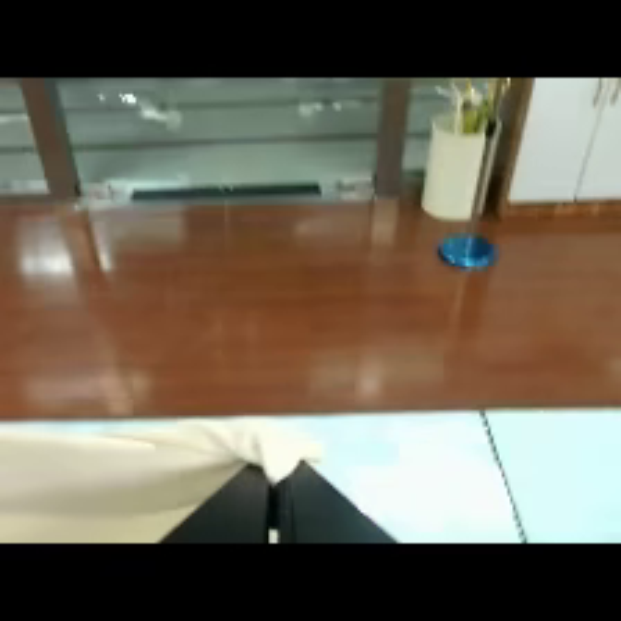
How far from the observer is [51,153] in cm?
125.2

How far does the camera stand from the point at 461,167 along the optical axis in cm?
114.9

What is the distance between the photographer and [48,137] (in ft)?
4.04

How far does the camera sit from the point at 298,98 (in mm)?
1220

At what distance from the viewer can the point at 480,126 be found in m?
1.11

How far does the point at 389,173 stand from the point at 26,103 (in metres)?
0.71

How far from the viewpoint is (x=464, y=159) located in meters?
1.14

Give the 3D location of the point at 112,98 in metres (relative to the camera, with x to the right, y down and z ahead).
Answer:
(-0.301, -0.472, 1.218)

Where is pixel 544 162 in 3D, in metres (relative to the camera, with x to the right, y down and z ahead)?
(0.504, -0.335, 1.168)

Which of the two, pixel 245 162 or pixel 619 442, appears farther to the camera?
pixel 245 162

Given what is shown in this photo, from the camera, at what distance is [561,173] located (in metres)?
1.18

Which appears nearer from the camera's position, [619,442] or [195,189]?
[619,442]

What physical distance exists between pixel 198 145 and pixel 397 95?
0.40m

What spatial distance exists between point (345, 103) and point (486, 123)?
10.79 inches

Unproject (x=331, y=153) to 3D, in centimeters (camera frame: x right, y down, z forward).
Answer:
(12.5, -38.8, 129.0)

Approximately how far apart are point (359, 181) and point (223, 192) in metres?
0.28

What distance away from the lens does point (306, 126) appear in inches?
49.42

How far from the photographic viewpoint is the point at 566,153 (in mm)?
1156

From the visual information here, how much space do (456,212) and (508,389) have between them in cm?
47.8

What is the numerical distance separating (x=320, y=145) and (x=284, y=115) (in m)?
0.10

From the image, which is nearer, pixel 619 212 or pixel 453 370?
pixel 453 370
